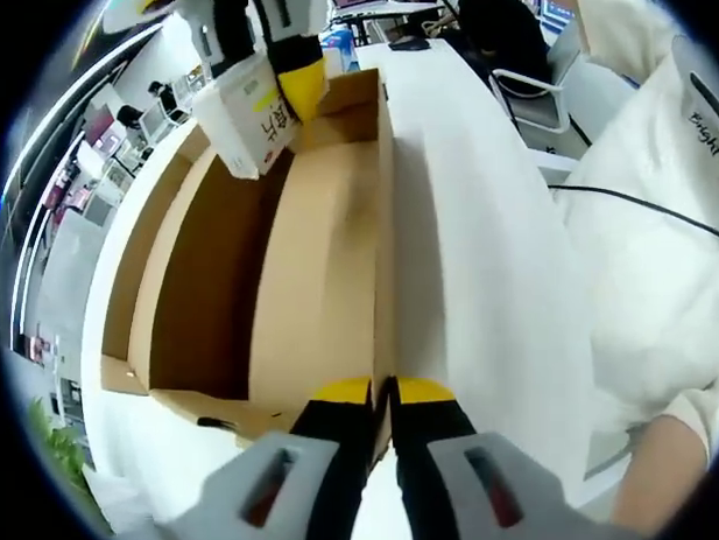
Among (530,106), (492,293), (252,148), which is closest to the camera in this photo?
(252,148)

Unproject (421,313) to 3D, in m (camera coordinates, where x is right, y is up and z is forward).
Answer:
(0.046, -0.033, 0.179)

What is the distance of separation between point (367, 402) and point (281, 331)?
13.3 centimetres

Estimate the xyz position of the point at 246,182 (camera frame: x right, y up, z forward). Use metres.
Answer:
(-0.121, 0.091, 0.229)

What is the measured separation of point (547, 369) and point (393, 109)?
1.173 feet

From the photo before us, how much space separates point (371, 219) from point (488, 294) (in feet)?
0.390

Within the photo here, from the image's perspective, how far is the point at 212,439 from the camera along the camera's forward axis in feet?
0.572

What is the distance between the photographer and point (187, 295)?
0.508 ft

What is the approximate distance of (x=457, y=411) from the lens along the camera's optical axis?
7.0cm

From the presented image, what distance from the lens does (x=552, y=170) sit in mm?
305

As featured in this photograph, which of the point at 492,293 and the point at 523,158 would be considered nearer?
the point at 492,293

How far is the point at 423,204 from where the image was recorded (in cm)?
21.6

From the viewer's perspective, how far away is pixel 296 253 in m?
0.223

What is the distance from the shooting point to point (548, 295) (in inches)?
6.06

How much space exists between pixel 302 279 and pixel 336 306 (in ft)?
0.137

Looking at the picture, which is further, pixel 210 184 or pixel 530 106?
pixel 530 106

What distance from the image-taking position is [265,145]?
0.116 meters

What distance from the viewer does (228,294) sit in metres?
0.199

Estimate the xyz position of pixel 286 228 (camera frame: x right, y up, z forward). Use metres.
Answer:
(-0.075, 0.042, 0.238)

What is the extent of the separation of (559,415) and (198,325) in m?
0.291

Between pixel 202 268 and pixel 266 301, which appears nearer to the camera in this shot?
pixel 202 268

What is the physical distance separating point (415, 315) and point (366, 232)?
0.271 feet

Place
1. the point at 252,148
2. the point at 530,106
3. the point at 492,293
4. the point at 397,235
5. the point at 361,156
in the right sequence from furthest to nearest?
1. the point at 530,106
2. the point at 361,156
3. the point at 397,235
4. the point at 492,293
5. the point at 252,148
